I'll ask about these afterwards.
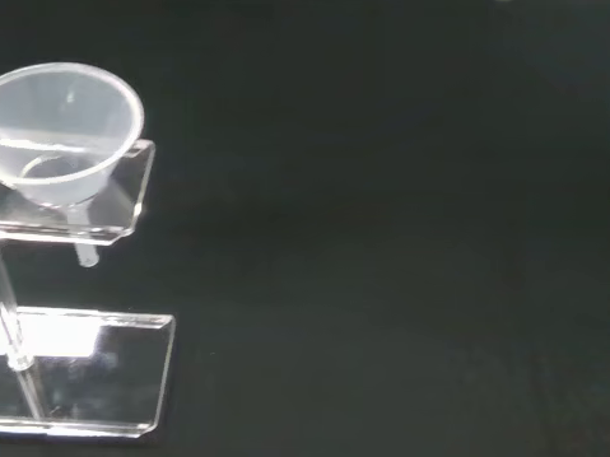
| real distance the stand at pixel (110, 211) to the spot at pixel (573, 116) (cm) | 55.1 |
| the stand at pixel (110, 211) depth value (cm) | 39.8 |
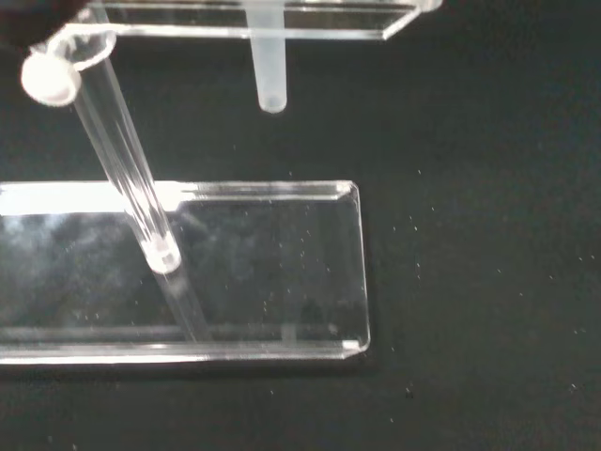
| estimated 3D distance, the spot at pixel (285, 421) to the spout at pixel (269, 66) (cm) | 15.1 |
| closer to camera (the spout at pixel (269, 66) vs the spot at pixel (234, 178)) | spout at pixel (269, 66) |
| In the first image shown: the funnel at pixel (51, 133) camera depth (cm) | 42.1 |
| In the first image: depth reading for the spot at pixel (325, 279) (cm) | 61.6 |
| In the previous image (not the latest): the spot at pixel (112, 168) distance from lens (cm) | 38.3 |
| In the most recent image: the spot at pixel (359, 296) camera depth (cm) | 28.1 |
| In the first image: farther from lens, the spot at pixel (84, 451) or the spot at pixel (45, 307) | spot at pixel (45, 307) |
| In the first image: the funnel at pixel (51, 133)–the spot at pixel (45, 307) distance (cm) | 20.2 |
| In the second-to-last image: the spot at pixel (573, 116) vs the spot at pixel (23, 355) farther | spot at pixel (573, 116) |
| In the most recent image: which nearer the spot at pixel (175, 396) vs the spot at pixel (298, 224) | spot at pixel (175, 396) |
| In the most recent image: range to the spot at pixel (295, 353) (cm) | 26.6 |
